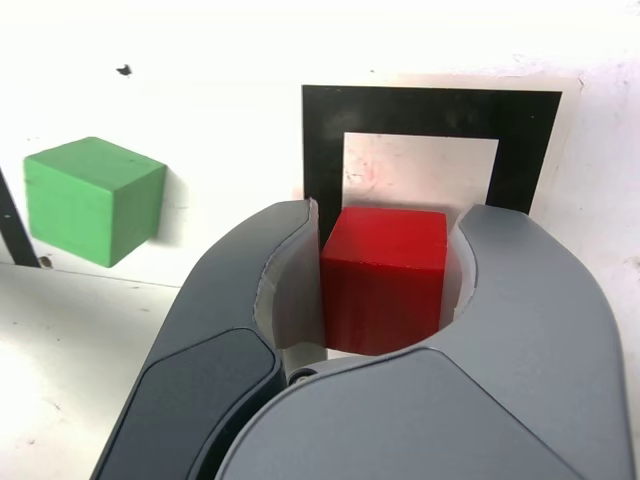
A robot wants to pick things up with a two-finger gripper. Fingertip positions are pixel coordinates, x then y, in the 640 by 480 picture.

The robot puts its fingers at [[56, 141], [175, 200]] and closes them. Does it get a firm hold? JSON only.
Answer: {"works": true}

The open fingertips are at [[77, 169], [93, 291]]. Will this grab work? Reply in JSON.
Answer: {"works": false, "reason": "finger_hits_object"}

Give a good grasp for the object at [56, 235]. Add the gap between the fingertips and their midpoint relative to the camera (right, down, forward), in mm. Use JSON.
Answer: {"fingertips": [[42, 141], [183, 234]], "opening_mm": 79, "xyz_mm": [-99, -25, 189]}

